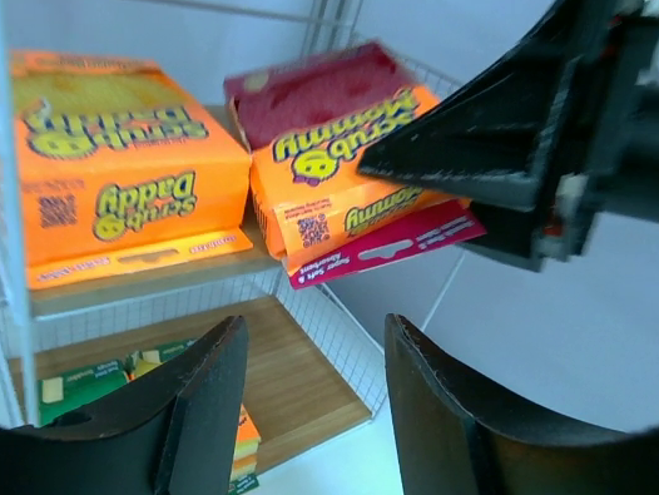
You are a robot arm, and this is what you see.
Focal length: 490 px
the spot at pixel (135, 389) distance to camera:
3 inches
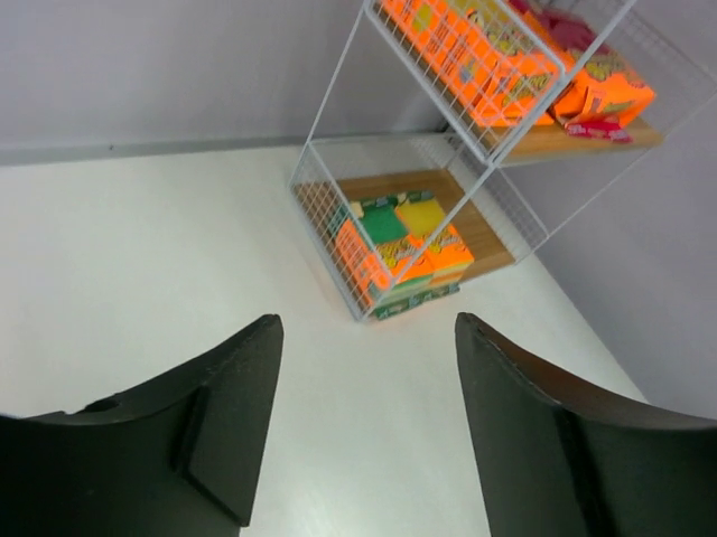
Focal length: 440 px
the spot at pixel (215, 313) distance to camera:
17 inches
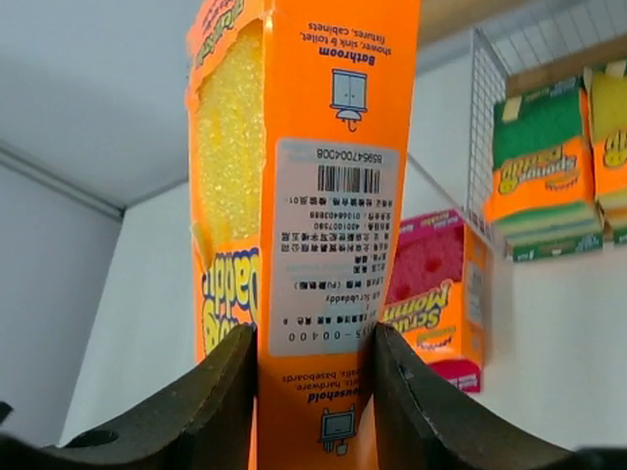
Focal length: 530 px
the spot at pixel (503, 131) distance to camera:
17 inches
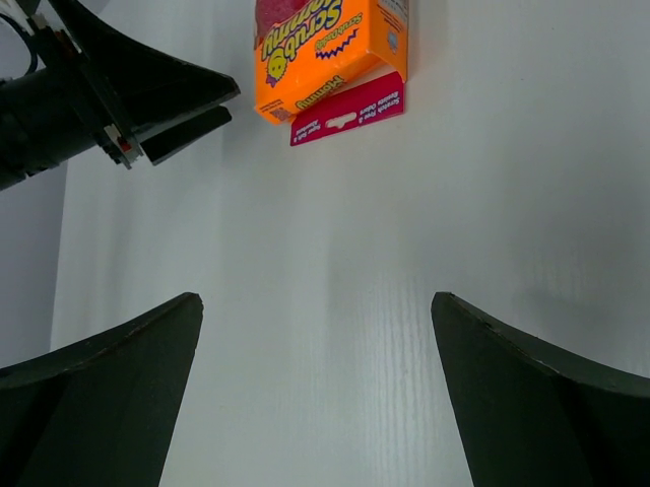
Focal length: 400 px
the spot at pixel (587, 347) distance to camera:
7 inches
